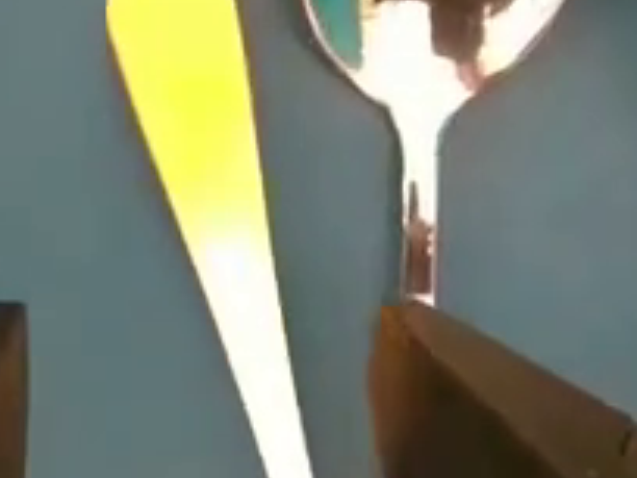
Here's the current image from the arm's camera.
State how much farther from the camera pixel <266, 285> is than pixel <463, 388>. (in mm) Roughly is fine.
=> 54 mm
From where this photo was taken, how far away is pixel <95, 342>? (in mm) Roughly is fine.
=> 147 mm
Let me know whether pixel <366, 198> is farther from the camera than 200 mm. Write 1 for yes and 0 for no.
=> 0
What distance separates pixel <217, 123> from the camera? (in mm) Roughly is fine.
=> 140 mm
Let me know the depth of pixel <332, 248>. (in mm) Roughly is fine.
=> 145 mm
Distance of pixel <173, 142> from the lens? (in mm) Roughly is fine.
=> 140 mm
